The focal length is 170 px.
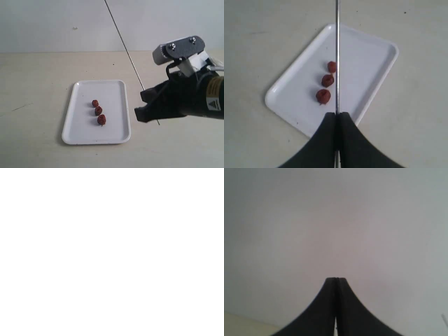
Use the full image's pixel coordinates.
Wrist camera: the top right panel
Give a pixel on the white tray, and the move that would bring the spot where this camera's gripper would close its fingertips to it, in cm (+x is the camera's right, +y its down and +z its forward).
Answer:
[374, 66], offset (8.4, -5.7, 25.6)

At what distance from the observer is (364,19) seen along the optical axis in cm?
46.0

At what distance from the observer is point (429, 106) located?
320mm

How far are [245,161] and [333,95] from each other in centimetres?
19.5

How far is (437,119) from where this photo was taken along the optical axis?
0.306 meters

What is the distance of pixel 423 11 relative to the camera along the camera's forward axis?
1.497 feet

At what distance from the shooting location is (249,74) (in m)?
0.405

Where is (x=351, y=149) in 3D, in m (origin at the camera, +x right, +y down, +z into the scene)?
(0.007, 0.031, 0.074)

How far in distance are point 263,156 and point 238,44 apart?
30.4 cm

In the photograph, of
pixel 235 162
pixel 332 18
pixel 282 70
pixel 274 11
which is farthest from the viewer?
pixel 274 11

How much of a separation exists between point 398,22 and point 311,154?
447mm

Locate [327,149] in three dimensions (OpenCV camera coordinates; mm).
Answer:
(-3, 30, 74)

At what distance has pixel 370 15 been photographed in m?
0.465

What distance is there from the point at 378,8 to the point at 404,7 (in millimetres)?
67

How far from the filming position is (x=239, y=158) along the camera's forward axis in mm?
309

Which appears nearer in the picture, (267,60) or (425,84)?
(425,84)

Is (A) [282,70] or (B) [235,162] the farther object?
(A) [282,70]

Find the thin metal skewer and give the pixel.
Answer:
(337, 52)

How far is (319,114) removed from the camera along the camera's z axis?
33.3 centimetres
